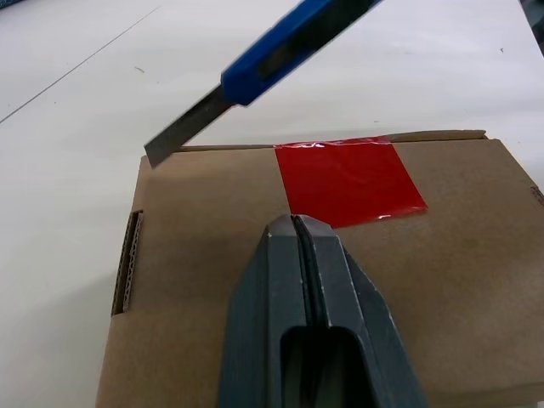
* **the spot at <99, 63> camera depth:** 10.8 inches.
* **camera range to the spot at <318, 149>:** 5.3 inches.
* **3D dist the spot at <99, 63> to the spot at <318, 149>:** 9.2 inches.
